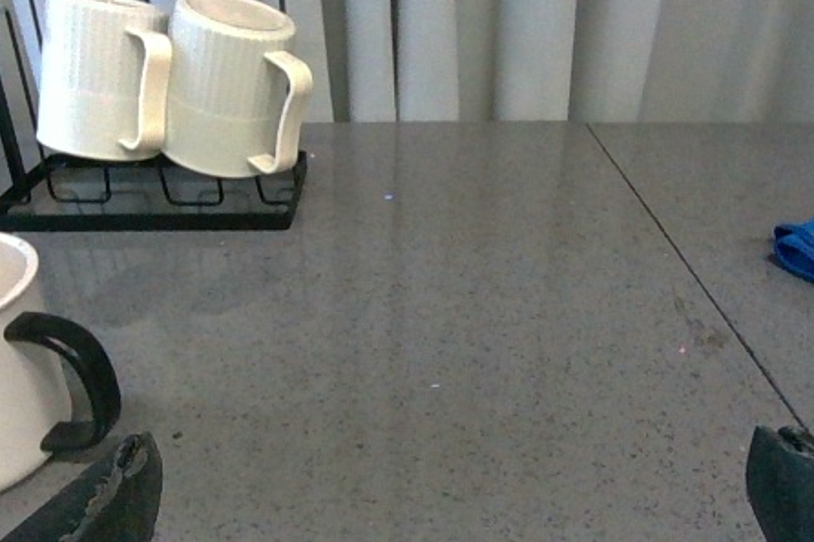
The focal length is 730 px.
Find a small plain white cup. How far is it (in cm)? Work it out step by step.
Location: (240, 88)
Edge pixels: (170, 82), (311, 90)
Size in pixels = sqrt((311 - 170)**2 + (90 - 82)**2) = 141 px
True size ~ 8.7 cm
Depth = focal length * true size / size in pixels = 730 * 8.7 / 141 = 45.0 cm
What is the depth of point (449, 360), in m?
0.38
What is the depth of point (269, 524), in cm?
28.8
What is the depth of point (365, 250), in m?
0.49
